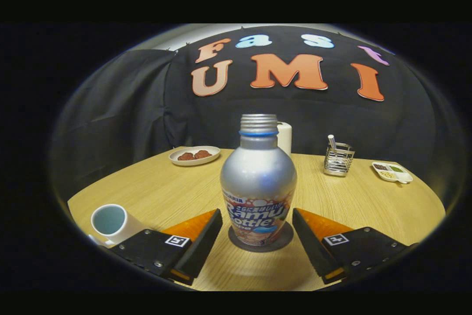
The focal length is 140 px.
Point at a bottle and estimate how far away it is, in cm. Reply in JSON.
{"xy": [258, 183], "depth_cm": 10.6}
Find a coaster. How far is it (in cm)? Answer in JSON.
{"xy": [284, 239], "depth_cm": 17.3}
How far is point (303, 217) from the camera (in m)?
0.124
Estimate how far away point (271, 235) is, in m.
0.145
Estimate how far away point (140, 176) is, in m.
0.385
